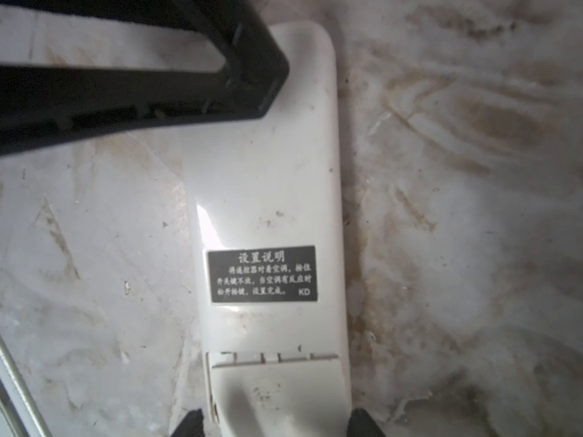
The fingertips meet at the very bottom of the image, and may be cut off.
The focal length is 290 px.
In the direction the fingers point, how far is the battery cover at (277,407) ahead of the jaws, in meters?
0.008 m

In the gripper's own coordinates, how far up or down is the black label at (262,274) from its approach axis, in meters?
up 0.039 m

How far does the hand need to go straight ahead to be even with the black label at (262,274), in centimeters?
2.4 cm

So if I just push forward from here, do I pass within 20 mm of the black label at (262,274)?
no

